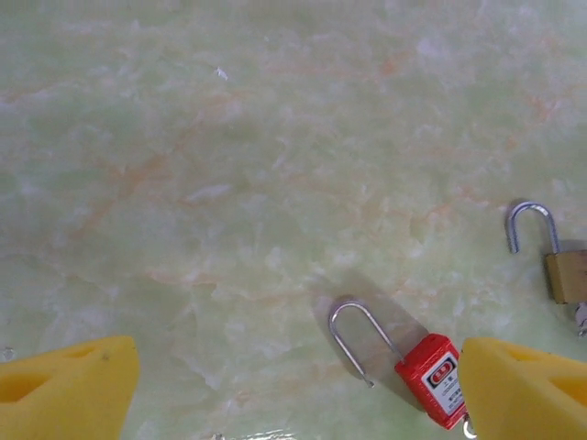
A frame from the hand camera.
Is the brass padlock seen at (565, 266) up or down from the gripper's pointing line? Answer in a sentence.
To aim directly at the brass padlock seen at (565, 266), the end effector must shift, in its own frame, down.
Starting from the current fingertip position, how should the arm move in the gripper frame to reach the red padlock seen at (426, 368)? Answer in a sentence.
In the end effector's own frame, reaching the red padlock seen at (426, 368) takes a move of 83 mm to the right, 125 mm down and 88 mm forward.
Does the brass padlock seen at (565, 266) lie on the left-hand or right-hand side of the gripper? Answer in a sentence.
The brass padlock seen at (565, 266) is positioned to the gripper's right.
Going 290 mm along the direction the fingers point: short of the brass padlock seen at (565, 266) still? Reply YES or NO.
NO
